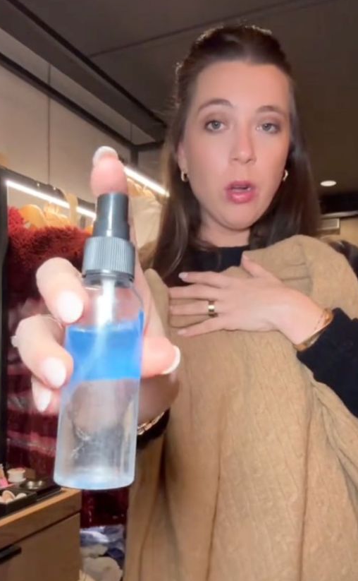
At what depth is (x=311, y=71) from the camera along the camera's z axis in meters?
1.70

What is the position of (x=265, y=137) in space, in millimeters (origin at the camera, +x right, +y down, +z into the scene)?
(102, -180, 670)

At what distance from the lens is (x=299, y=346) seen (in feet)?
1.92

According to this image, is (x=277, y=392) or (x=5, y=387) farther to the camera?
(x=5, y=387)

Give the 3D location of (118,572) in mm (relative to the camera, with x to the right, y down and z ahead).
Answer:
(-162, 750, 1490)

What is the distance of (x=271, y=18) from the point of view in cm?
142

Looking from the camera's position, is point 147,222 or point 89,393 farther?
point 147,222

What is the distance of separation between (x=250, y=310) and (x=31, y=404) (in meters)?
0.81

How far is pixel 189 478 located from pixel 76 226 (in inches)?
36.3

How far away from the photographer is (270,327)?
61 cm

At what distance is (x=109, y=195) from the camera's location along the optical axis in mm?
307

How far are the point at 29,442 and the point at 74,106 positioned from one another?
1.00m

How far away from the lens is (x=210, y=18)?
142 cm

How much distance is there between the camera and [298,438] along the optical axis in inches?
22.0

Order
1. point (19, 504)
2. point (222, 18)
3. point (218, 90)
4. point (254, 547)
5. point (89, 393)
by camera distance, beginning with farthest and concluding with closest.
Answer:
point (222, 18) > point (19, 504) > point (218, 90) > point (254, 547) > point (89, 393)

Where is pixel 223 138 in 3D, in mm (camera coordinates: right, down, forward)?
(52, -178, 667)

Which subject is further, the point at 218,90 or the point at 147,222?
the point at 147,222

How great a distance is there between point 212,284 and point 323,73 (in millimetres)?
1299

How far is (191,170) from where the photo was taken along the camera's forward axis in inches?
27.8

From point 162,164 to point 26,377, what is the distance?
0.66m

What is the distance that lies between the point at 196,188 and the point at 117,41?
99cm

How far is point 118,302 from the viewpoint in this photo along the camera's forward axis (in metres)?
0.31

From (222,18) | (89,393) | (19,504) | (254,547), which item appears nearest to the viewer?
(89,393)
